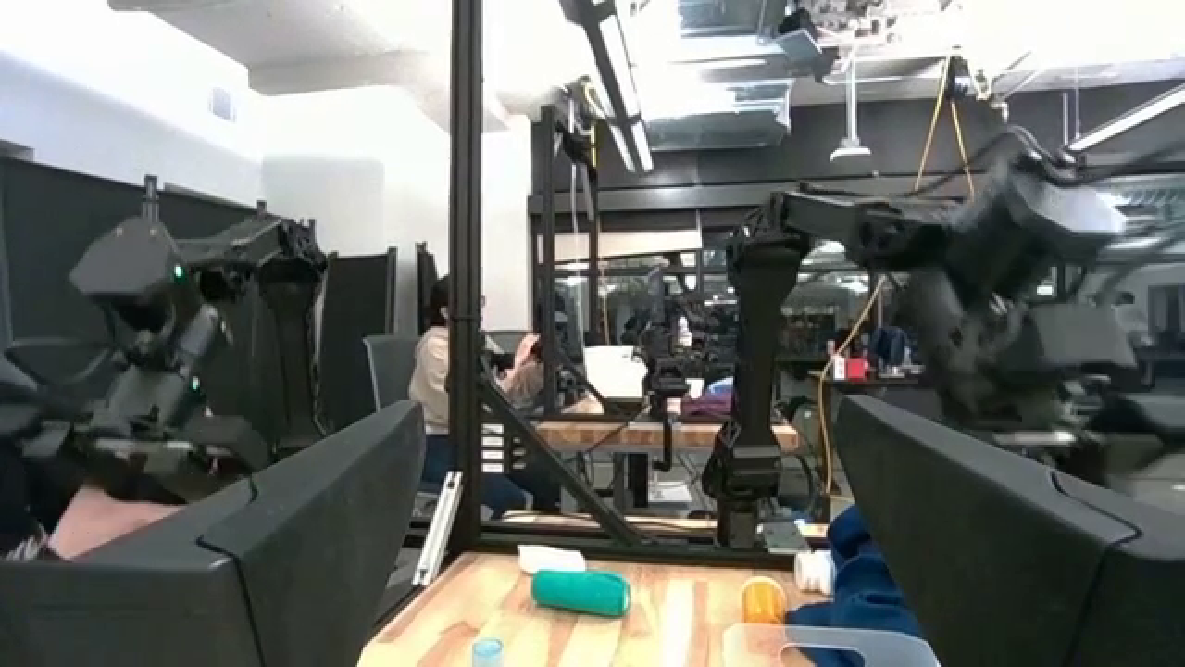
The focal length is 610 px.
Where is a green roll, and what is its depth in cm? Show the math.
Pixel: (578, 591)
Edge pixels: (534, 582), (627, 597)
Apparent size = sqrt((627 - 534)^2 + (597 - 582)^2) = 94 px
Actual size: about 9.9 cm
Distance = focal length * actual size / apparent size = 610 * 9.9 / 94 = 64.2 cm
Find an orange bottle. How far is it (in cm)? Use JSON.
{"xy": [763, 593], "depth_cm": 58.8}
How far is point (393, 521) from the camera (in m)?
0.093
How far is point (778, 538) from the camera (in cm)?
77.7
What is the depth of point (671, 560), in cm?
75.5
